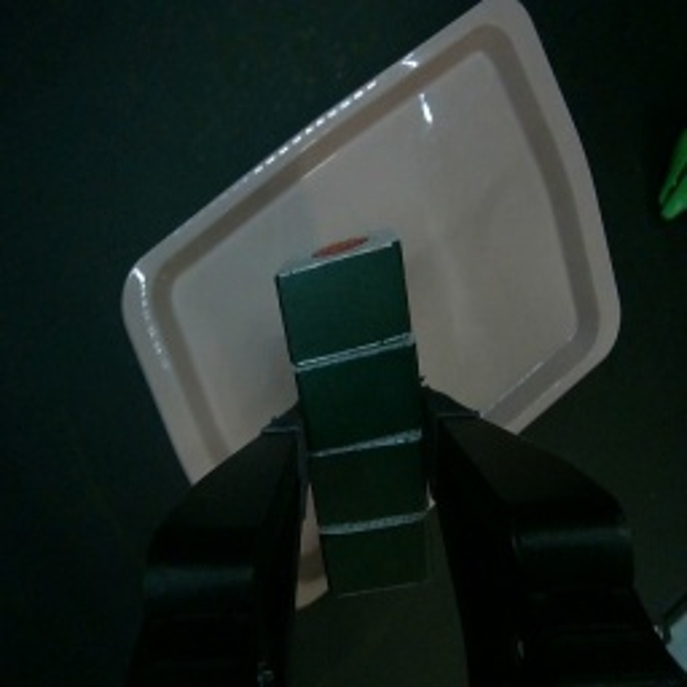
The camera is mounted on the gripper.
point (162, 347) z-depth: 0.187 m
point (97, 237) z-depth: 0.189 m
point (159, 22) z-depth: 0.185 m
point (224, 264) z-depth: 0.194 m
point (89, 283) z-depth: 0.191 m
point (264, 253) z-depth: 0.196 m
